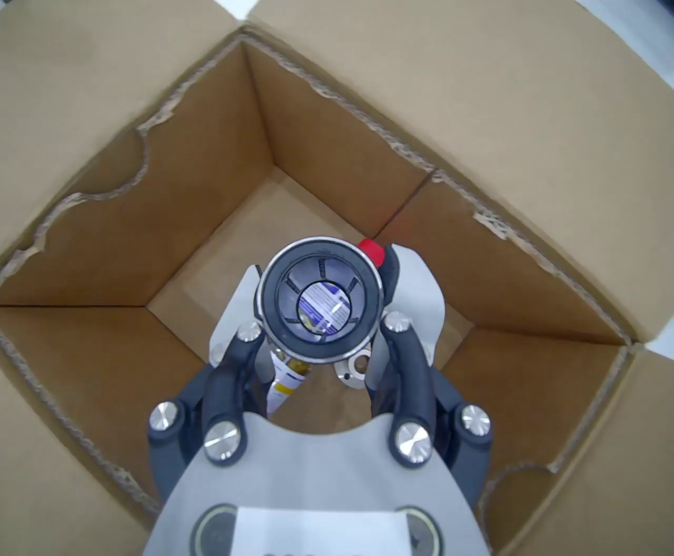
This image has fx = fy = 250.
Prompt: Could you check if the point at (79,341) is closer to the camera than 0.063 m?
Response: No

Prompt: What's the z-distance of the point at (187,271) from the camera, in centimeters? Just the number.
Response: 27.6

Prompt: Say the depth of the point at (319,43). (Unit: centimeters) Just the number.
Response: 13.3

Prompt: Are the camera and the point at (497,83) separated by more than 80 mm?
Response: Yes

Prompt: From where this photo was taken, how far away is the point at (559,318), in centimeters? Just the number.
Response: 14.4

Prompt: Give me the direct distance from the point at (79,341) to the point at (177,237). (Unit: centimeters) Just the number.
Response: 11.6

